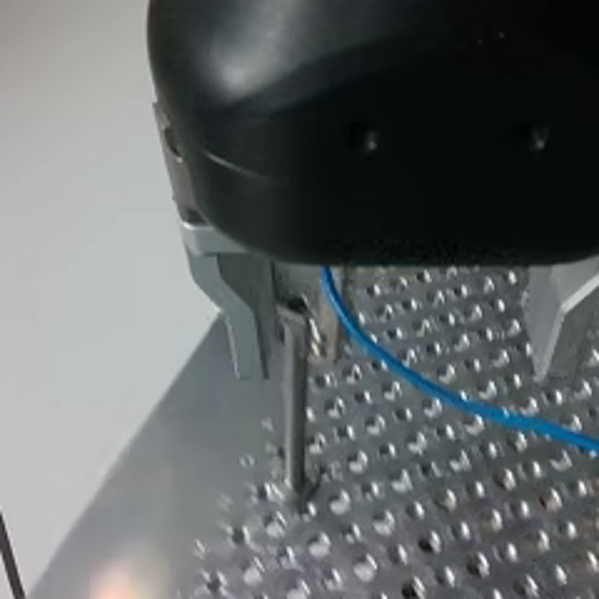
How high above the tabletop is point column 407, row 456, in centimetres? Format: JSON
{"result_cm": 0.0}
